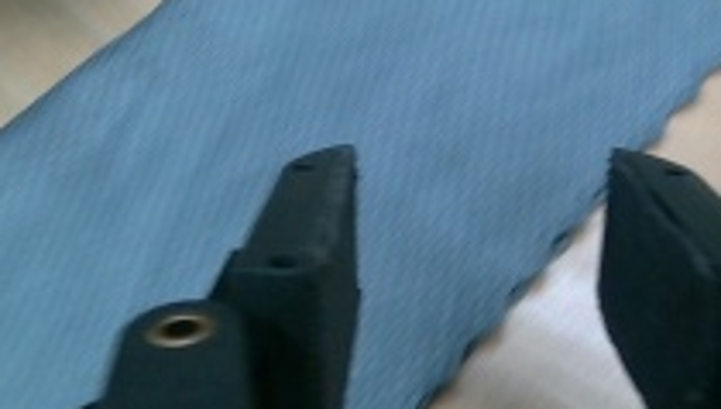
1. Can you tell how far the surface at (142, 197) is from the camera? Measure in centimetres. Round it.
about 17 centimetres
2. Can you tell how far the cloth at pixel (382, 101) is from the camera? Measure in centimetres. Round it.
about 17 centimetres
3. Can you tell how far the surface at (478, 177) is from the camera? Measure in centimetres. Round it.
about 16 centimetres
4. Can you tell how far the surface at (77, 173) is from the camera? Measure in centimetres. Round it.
about 18 centimetres
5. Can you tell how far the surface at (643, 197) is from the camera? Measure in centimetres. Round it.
about 8 centimetres
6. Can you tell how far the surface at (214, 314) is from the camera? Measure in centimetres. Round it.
about 7 centimetres
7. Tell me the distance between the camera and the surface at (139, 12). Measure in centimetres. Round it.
about 20 centimetres
